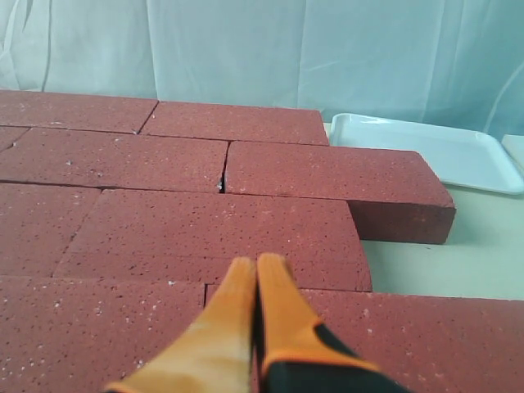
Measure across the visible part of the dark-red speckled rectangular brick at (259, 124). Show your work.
Physical size ≈ 23.6 cm
Edges: (150, 118), (324, 128)
Size in pixels = √((324 − 150)² + (128 − 118)²) = 174 px
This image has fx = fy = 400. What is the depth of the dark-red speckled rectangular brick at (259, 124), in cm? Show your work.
Distance from the camera = focal length × physical size ÷ size in pixels = 400 × 23.6 ÷ 174 = 54.3 cm
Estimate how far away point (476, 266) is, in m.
0.404
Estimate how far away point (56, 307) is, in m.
0.268
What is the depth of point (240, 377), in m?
0.062
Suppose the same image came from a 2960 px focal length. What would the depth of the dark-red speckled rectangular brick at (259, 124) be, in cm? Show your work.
Distance from the camera = focal length × physical size ÷ size in pixels = 2960 × 23.6 ÷ 174 = 401.5 cm
